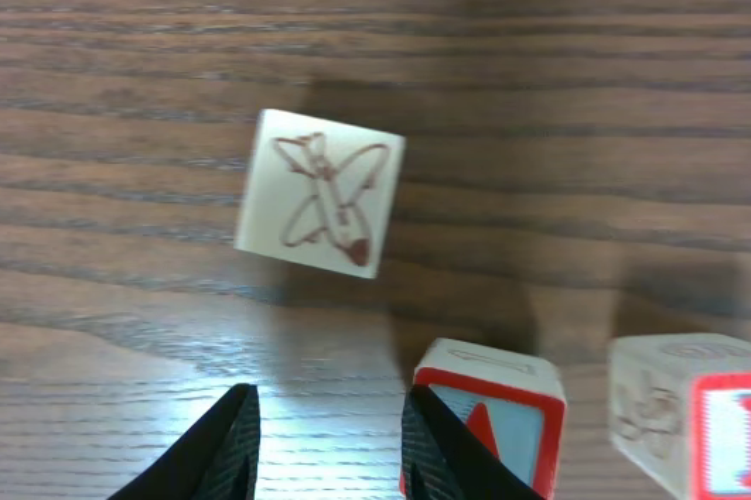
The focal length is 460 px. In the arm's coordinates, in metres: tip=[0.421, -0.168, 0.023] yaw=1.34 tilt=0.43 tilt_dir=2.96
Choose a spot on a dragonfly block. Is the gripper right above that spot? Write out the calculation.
Dragonfly block: at (693, 380)
Where the gripper would land: (326, 365)
Offset right in the picture ≈ 0.076 m
Offset up in the picture ≈ 0.008 m (as if seen from straight overhead; perspective puts the point's pixel below the landing spot)
Picture right, in the arm's axes = (cos(yaw), sin(yaw)) = (cos(1.34), sin(1.34)) = (0.229, 0.973)
Picture up, in the arm's axes = (-sin(yaw), cos(yaw)) = (-0.973, 0.229)
Move = offset right × picture right + offset up × picture up = 0.076 × (0.229, 0.973) + 0.008 × (-0.973, 0.229) = (0.010, 0.076) m
Goal = tip + move = (0.421, -0.168) + (0.010, 0.076) = (0.431, -0.092) m
Length of the move = √(0.010² + 0.076²) = 0.077 m
Lined up (within 0.02 m)? 0.077 ≥ 0.02, so no
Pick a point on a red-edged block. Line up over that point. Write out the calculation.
Red-edged block: at (498, 386)
Where the gripper would land: (326, 365)
Offset right in the picture ≈ 0.037 m
Offset up in the picture ≈ 0.005 m (as if seen from straight overhead; perspective puts the point's pixel below the landing spot)
Picture right, in the arm's axes = (cos(yaw), sin(yaw)) = (cos(1.34), sin(1.34)) = (0.229, 0.973)
Picture up, in the arm's axes = (-sin(yaw), cos(yaw)) = (-0.973, 0.229)
Move = offset right × picture right + offset up × picture up = 0.037 × (0.229, 0.973) + 0.005 × (-0.973, 0.229) = (0.004, 0.037) m
Goal = tip + move = (0.421, -0.168) + (0.004, 0.037) = (0.425, -0.131) m
Length of the move = √(0.004² + 0.037²) = 0.037 m
Already lined up (within 0.02 m)? 0.037 ≥ 0.02, so no
